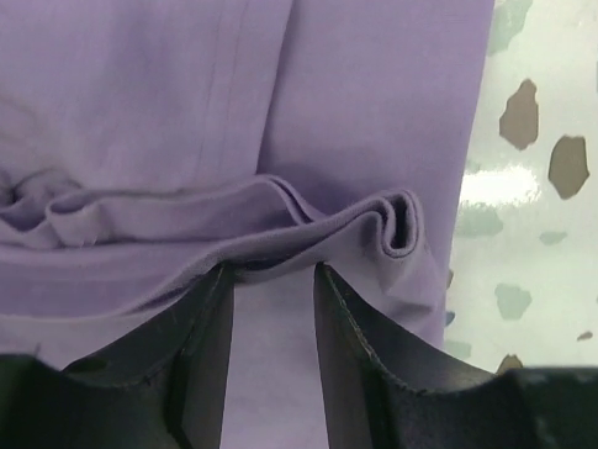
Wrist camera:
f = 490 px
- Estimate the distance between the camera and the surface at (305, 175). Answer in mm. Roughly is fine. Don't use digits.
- one hundred fifty-four millimetres
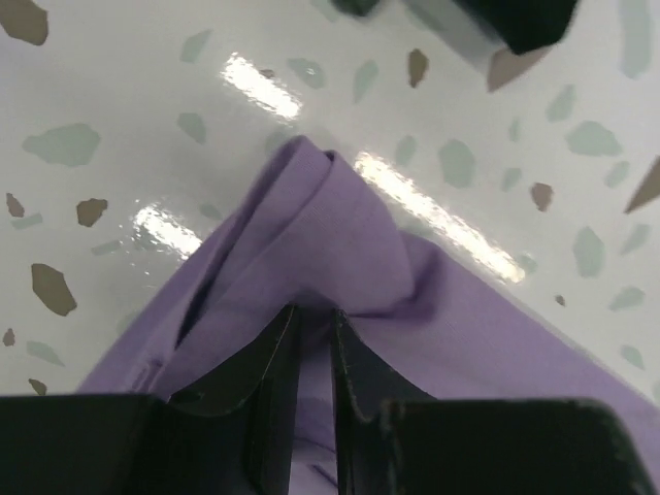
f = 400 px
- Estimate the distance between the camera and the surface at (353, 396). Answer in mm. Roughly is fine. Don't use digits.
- seventy-two millimetres
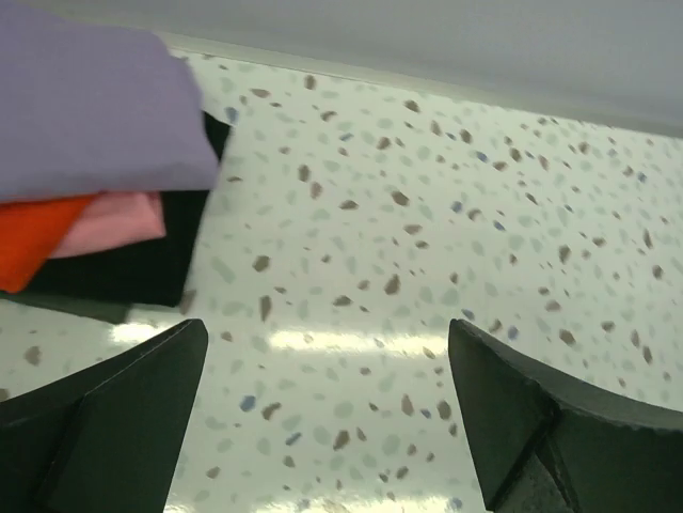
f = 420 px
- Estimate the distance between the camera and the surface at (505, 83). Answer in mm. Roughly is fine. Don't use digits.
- five hundred thirty millimetres
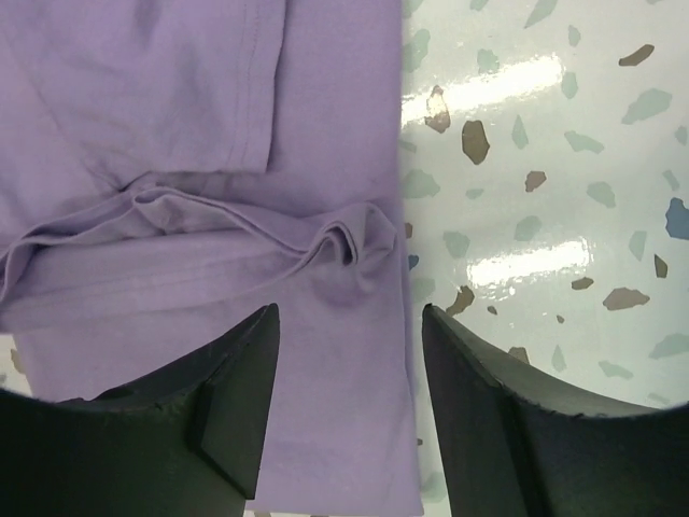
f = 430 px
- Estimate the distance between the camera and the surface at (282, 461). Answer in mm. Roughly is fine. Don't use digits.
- two hundred fifty-three millimetres
